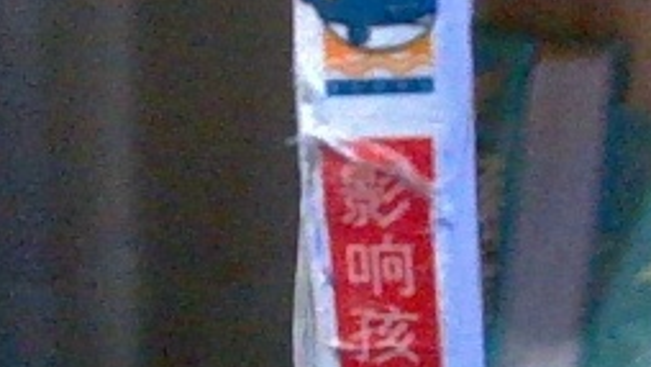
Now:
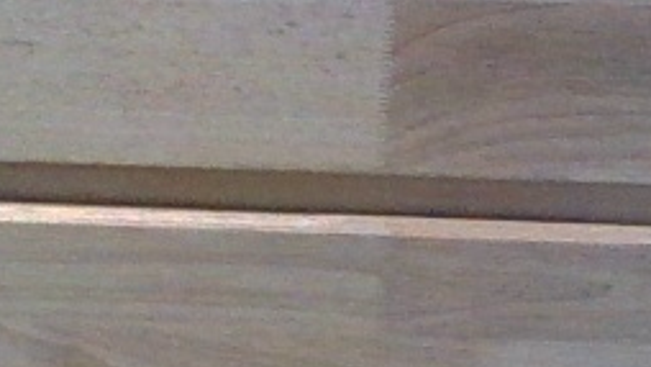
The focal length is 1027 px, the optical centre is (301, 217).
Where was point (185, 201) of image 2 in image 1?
out of view
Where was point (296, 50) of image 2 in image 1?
out of view
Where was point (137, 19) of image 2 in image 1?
out of view
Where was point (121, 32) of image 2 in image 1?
out of view
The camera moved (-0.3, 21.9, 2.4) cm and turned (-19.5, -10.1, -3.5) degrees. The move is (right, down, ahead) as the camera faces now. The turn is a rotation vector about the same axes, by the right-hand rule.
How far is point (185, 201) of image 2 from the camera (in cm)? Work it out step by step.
Same point in image 1: out of view, so can't triangulate
Depth ≈ 46.7 cm
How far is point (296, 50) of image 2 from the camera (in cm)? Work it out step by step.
Same point in image 1: out of view, so can't triangulate
Depth ≈ 41.2 cm
